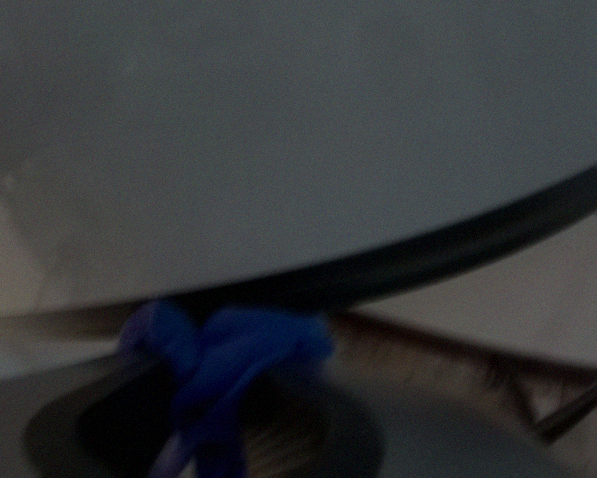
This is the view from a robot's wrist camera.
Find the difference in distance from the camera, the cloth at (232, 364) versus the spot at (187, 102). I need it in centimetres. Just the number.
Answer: 3.1
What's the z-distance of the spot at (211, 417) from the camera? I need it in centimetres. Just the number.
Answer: 8.7
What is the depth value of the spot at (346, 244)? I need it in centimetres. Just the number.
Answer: 9.6
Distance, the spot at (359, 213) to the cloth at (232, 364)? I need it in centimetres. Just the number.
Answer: 6.6
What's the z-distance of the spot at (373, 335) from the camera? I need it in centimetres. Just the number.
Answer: 99.7
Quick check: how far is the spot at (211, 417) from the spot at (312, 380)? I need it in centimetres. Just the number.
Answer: 4.5
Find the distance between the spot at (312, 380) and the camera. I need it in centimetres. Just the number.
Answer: 7.8
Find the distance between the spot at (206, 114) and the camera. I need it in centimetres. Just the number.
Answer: 5.6
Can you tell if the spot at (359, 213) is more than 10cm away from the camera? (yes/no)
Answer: No.
